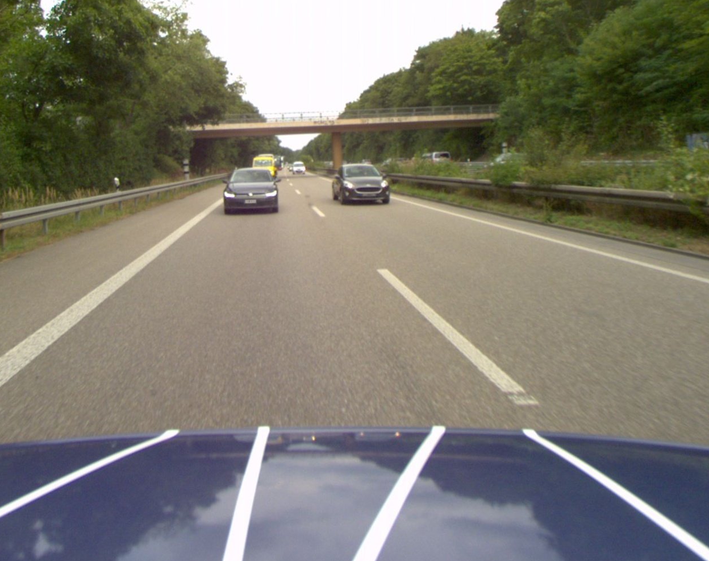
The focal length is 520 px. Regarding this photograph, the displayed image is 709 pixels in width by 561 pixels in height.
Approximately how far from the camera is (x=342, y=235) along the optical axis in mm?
11543

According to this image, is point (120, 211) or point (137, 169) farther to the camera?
point (137, 169)

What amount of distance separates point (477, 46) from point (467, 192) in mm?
52188

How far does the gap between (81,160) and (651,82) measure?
111 ft

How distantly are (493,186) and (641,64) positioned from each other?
25.2m

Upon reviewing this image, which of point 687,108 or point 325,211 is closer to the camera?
point 325,211

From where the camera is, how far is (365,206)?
18.1m

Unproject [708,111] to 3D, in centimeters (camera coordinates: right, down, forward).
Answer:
(1785, -893, 2891)

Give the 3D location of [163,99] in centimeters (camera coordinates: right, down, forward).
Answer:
(-1213, -1122, 2990)

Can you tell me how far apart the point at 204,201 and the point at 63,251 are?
12698mm

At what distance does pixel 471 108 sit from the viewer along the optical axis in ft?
190

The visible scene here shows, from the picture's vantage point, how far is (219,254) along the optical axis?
957 centimetres

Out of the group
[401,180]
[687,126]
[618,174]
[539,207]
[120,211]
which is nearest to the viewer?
[618,174]

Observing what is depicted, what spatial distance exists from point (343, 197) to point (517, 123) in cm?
3768

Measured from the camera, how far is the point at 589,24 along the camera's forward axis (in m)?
47.6

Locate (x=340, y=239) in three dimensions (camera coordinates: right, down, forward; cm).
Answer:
(-37, -88, 1102)

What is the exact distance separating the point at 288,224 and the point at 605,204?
7.04m

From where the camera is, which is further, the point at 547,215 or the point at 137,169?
the point at 137,169

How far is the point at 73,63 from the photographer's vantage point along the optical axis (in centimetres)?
1473

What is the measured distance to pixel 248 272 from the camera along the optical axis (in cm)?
803

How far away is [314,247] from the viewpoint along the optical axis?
10.0 m

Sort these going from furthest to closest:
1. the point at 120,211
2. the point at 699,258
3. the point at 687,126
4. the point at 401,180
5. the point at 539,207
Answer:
the point at 687,126 → the point at 401,180 → the point at 120,211 → the point at 539,207 → the point at 699,258

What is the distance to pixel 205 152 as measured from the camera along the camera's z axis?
60147 millimetres
